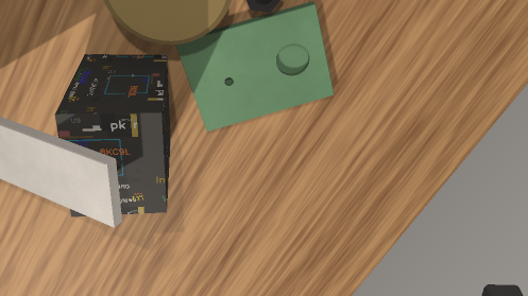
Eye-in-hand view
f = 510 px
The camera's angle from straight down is 31°.
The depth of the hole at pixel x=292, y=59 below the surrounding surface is 0.5 centimeters.
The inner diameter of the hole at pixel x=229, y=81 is 0.7 centimeters.
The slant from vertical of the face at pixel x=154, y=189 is 90°.
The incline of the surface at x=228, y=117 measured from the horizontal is 0°.
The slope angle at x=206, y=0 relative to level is 0°.
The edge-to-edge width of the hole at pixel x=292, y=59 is 2.6 centimeters.
